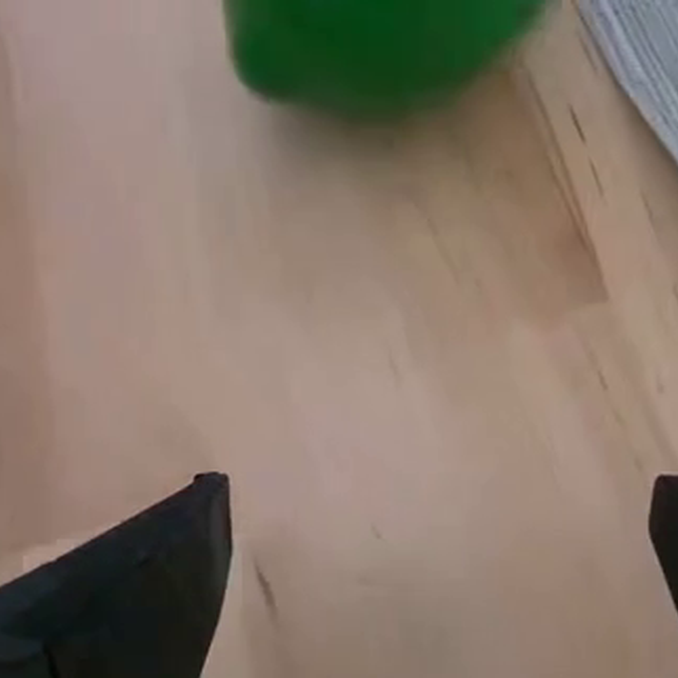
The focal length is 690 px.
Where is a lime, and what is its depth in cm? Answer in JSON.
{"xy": [373, 55], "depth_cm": 13.8}
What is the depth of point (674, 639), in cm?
12.5
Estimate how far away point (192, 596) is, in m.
0.088
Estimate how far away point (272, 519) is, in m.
0.135
